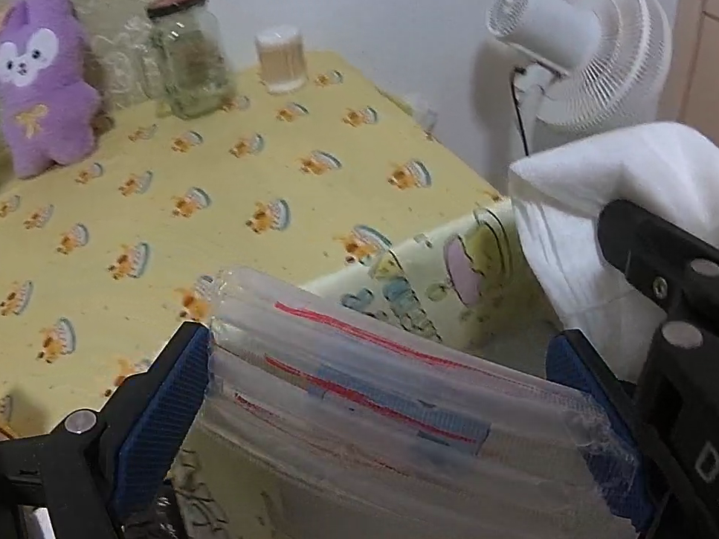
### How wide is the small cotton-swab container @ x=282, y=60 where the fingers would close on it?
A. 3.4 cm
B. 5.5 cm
B

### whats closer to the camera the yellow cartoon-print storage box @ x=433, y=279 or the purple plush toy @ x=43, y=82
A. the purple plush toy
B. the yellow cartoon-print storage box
B

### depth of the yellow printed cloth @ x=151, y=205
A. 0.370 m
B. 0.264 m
A

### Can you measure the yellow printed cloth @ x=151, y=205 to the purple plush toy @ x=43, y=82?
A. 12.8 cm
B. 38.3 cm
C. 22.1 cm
C

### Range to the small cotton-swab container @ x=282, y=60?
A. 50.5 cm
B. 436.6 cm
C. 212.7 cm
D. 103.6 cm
A

